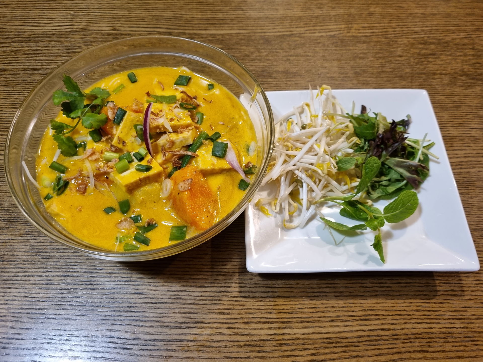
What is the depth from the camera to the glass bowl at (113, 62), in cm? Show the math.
Edges: (5, 148), (272, 148)
True size across the view ≈ 25.3 cm
Apparent size = 272 − 5 = 267 px
Focal length ≈ 360 px
Depth = focal length × true size ÷ apparent size = 360 × 25.3 ÷ 267 = 34.1 cm
